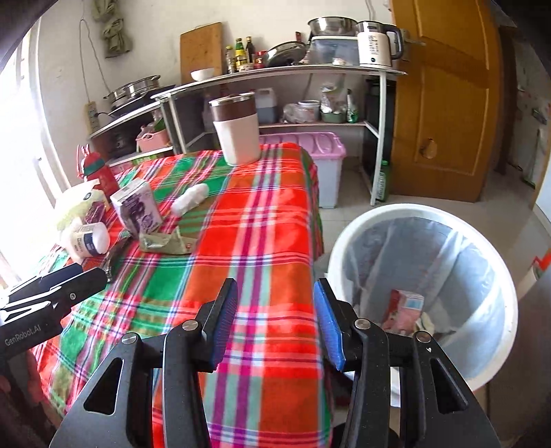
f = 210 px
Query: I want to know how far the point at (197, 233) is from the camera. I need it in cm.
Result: Estimated at 25.2 cm.
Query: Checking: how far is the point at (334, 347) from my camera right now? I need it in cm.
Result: Close to 7.1 cm.
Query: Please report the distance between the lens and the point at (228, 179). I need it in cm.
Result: It's roughly 34.8 cm from the lens.
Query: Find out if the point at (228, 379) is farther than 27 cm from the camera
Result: no
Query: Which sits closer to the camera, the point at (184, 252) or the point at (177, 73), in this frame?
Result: The point at (184, 252) is closer.
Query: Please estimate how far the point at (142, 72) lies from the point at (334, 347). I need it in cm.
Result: It's about 180.7 cm.
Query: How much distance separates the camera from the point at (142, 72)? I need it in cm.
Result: The point at (142, 72) sits about 98.9 cm away.
